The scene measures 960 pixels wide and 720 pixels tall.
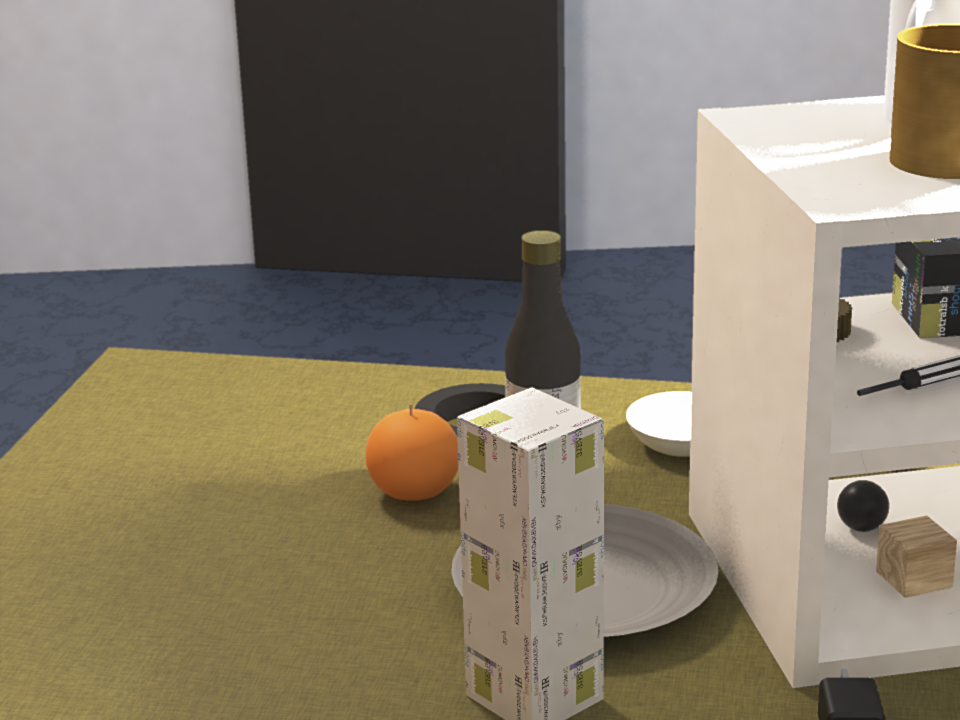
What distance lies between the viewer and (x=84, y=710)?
127.8cm

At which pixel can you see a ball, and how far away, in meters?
[863,505], 1.421 meters

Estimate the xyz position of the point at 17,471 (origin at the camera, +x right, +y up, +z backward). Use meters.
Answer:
(-0.400, -0.096, -1.613)

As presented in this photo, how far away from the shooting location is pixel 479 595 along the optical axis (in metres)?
1.236

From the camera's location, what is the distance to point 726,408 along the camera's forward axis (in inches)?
54.21

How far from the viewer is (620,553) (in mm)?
1449

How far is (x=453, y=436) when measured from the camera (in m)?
1.531

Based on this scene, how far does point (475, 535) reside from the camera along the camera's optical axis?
1219 millimetres

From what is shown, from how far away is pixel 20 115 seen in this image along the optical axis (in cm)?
456.9

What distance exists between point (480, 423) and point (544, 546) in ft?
0.289

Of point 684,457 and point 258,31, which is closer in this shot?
point 684,457

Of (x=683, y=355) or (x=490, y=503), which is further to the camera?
(x=683, y=355)

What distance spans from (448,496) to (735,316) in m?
0.335

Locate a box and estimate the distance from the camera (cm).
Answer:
(532, 556), 118.2 cm

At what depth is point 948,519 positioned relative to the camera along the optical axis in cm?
145.8

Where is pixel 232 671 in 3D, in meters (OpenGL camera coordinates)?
(-0.175, -0.220, -1.318)

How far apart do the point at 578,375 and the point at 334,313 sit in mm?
2981

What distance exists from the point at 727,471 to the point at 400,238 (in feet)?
10.695

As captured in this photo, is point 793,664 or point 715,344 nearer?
point 793,664
